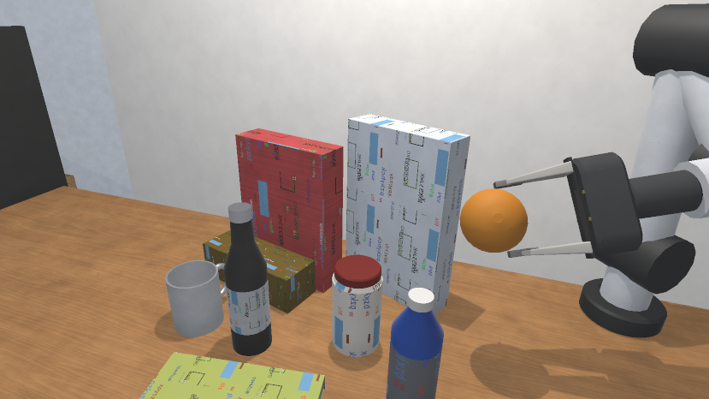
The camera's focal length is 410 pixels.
Q: How far does the bottle near (246, 286) lie from the point of view of this shot in cm?
A: 56.3 centimetres
Q: The bottle near (246, 286) is how far from the mug near (196, 301) in cm?
A: 11.5 centimetres
Q: distance camera the mug near (196, 301)
(Unit: cm)
A: 62.1 centimetres
